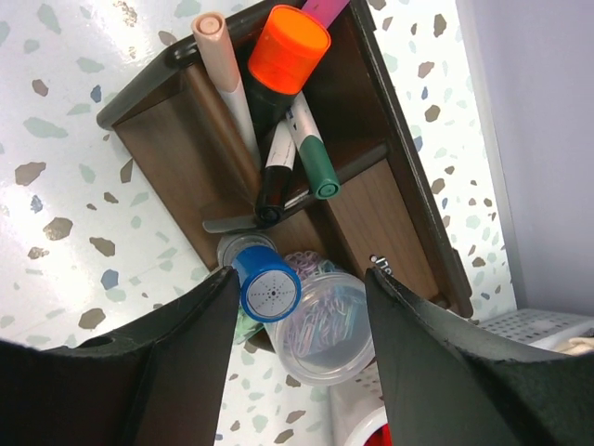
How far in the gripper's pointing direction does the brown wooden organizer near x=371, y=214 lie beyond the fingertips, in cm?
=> 4.6 centimetres
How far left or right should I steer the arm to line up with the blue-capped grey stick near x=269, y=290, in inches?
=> 0.5 inches to the left
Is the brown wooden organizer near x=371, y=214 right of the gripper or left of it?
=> right
